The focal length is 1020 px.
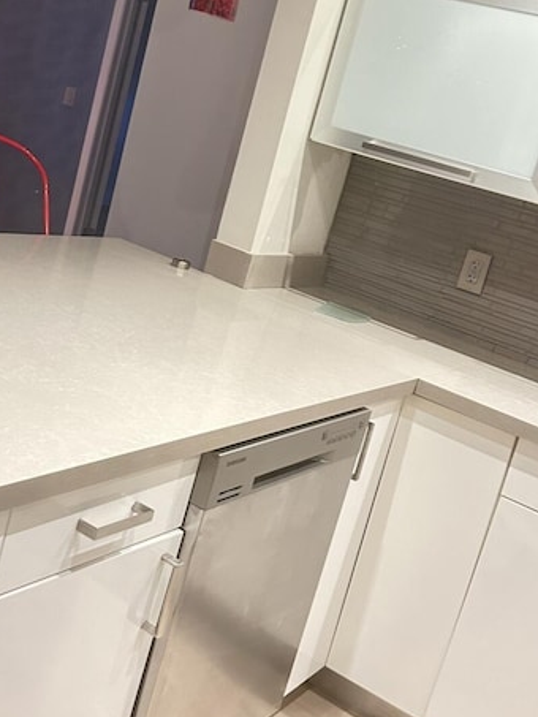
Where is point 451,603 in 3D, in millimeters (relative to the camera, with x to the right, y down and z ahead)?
(413, 553, 2366)

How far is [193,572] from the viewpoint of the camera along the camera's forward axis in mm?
1754

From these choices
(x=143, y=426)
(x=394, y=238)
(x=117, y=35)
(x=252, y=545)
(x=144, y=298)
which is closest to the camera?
(x=143, y=426)

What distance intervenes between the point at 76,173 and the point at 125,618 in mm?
4626

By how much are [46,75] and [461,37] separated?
4.03 metres

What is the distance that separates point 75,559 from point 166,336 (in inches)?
28.0

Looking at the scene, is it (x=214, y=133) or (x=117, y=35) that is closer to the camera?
(x=214, y=133)

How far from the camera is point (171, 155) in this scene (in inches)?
133

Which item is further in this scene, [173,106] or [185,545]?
[173,106]

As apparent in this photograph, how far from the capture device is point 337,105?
273 centimetres

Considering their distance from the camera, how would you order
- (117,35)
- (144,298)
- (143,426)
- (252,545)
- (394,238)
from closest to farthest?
(143,426), (252,545), (144,298), (394,238), (117,35)

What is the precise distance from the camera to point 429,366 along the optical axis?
2.47 meters

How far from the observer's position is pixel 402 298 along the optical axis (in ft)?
9.89

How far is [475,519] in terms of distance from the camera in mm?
2313

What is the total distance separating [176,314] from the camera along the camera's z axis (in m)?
2.30

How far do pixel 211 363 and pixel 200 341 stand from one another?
0.15 metres

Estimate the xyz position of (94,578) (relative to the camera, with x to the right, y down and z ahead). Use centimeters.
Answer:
(-26, 32, 153)

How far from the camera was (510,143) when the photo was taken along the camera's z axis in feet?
8.12

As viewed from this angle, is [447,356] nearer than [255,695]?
No

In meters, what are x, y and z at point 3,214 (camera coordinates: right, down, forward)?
(-1.62, -0.88, 6.14)

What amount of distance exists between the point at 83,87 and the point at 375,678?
4346 mm

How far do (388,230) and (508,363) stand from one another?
1.82ft

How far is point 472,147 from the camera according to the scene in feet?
8.28
